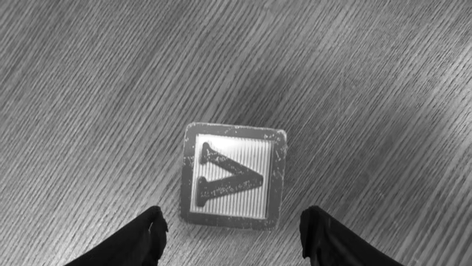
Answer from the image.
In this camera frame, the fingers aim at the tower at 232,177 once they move up.
